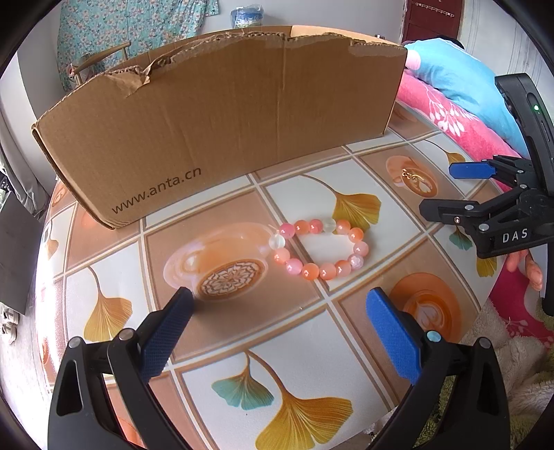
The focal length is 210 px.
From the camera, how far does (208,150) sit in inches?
5.09

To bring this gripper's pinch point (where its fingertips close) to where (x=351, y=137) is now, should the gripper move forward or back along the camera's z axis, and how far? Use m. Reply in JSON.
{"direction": "forward", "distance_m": 0.052}

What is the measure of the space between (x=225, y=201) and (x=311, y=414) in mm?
145

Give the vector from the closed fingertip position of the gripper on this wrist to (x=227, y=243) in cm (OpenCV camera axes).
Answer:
(-3.1, -2.8, 0.0)

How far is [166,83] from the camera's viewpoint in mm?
79

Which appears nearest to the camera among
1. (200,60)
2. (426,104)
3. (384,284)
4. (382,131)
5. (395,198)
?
(200,60)

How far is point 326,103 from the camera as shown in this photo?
0.138 meters

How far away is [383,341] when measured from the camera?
0.080 metres

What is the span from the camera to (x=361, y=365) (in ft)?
0.292

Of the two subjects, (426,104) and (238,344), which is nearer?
(238,344)

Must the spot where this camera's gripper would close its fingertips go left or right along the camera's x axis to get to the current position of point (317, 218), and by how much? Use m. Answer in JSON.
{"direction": "right", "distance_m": 0.027}

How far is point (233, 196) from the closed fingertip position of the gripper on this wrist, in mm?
72

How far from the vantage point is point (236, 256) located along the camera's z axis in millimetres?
126

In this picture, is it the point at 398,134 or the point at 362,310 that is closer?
the point at 362,310

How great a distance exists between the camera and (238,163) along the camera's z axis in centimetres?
15.1

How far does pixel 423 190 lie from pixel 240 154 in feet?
0.526

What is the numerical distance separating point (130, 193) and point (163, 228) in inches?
1.43

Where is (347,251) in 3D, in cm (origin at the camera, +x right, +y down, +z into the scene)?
(4.3, 1.1, 12.7)

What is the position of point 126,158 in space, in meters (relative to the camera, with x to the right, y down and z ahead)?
(-0.092, -0.046, 0.100)

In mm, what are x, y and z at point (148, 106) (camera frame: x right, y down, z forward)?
(-70, -68, 84)

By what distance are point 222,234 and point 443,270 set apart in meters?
0.156

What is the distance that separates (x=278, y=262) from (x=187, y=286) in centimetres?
5.6

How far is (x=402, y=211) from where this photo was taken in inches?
5.67

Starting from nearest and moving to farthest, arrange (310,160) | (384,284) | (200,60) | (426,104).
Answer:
(200,60) < (384,284) < (310,160) < (426,104)

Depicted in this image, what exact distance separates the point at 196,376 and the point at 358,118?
8.96 inches

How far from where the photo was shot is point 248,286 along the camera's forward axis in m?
0.116

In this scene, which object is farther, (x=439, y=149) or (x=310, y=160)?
(x=439, y=149)
